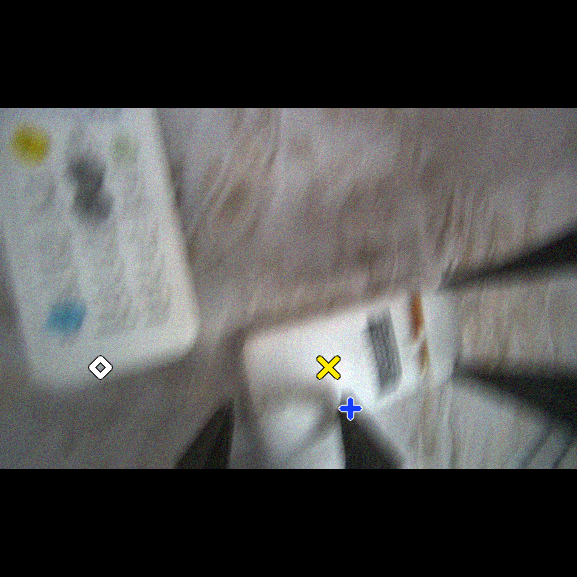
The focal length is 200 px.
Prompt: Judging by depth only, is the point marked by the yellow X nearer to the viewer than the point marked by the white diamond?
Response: No

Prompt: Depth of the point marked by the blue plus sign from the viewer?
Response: About 8.5 cm

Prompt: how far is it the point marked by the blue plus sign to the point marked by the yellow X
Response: About 2.0 cm

